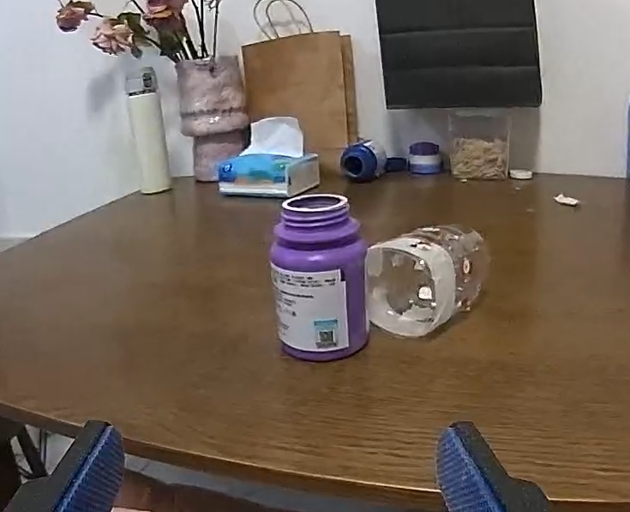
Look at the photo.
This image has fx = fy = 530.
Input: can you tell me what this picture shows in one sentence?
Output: a wooden table with an open purple bottle and a clear plastic container on its side in the middle, and a vase of flowers, a paper bag, tissues and other items along the wall behind.
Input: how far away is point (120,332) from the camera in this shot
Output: 403 mm
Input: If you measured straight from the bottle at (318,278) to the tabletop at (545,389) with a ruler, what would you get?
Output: 154 mm
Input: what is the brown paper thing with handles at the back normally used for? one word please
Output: carrying
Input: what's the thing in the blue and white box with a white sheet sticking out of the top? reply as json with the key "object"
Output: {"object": "tissues"}
